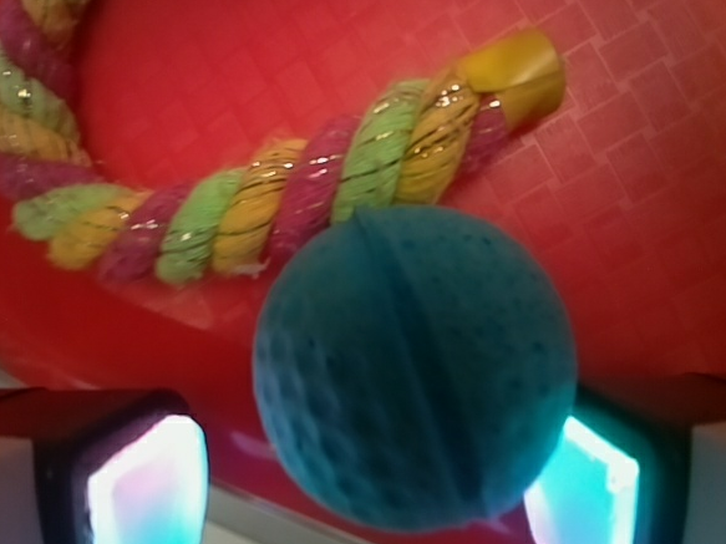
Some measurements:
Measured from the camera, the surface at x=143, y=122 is 8.3 cm away.
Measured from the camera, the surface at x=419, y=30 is 7.3 cm away.
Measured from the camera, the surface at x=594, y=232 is 7.2 cm away.
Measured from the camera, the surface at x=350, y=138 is 6.4 cm away.
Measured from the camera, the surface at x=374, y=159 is 6.1 cm away.
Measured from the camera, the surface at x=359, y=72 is 7.5 cm away.
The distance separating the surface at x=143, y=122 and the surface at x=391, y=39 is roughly 5.4 cm.
